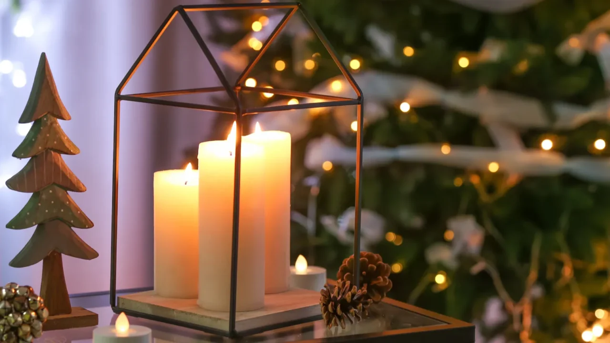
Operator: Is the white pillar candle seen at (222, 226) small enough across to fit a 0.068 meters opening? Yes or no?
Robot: yes
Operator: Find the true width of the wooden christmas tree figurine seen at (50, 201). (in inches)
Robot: 2.8 inches
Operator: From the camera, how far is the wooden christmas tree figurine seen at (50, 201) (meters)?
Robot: 0.947 meters
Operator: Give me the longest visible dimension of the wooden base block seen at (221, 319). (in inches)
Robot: 6.4 inches
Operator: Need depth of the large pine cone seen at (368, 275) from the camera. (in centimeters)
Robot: 101.1 centimeters
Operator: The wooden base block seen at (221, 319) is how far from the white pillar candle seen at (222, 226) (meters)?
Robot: 0.072 meters
